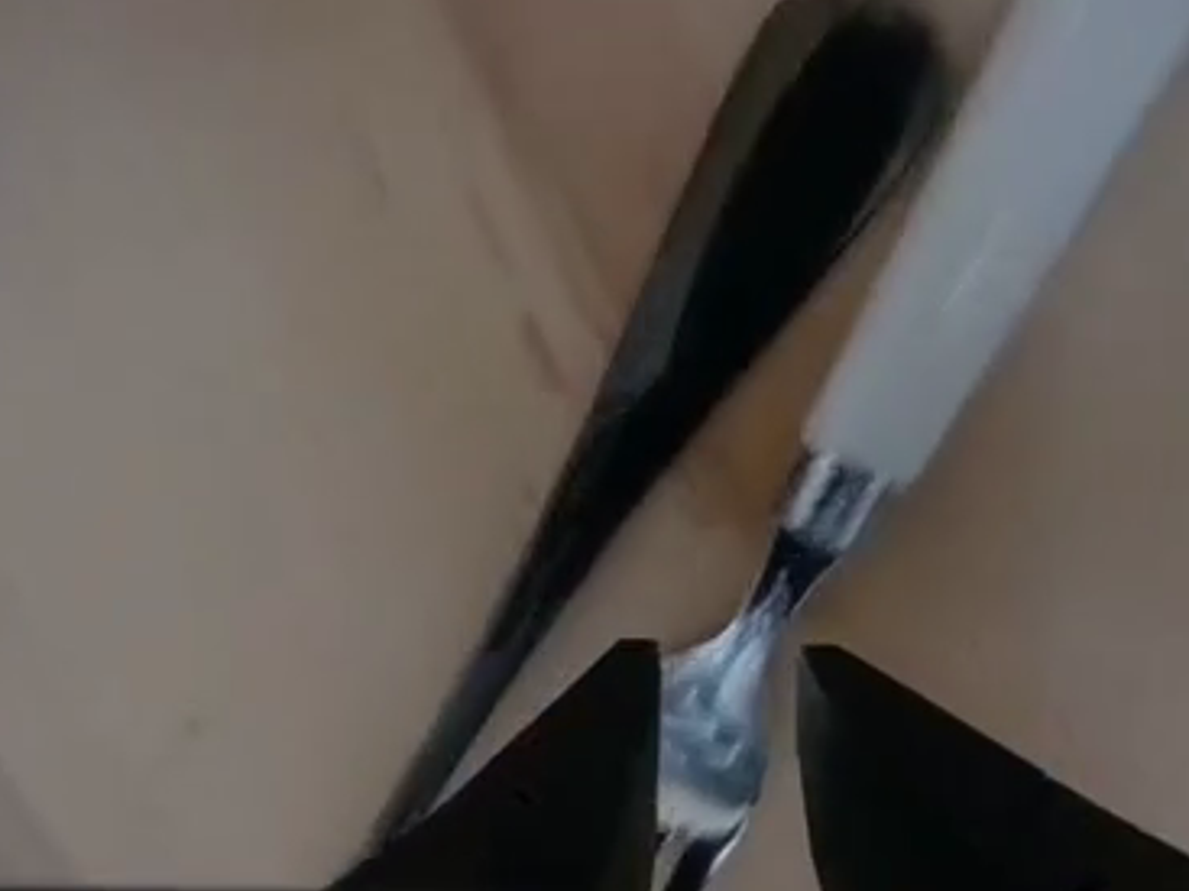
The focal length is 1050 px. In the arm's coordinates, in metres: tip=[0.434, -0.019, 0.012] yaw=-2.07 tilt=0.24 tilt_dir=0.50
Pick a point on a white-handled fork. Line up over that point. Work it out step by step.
White-handled fork: pixel (1031, 150)
Spot straight below the gripper: (764, 651)
Offset right in the image: about 0.027 m
Offset up in the image: about 0.056 m
Image right, in the arm's axes = (cos(yaw), sin(yaw)) = (cos(-2.07), sin(-2.07)) = (-0.479, -0.878)
Image up, in the arm's axes = (-sin(yaw), cos(yaw)) = (0.878, -0.479)
Move = offset right * image right + offset up * image up = 0.027 * (-0.479, -0.878) + 0.056 * (0.878, -0.479) = (0.036, -0.051) m
Target = tip + move = (0.434, -0.019) + (0.036, -0.051) = (0.470, -0.070) m
Length of the move = sqrt(0.036^2 + (-0.051)^2) = 0.062 m
Lined up before moving (within 0.02 m)? 0.062 >= 0.02, so no
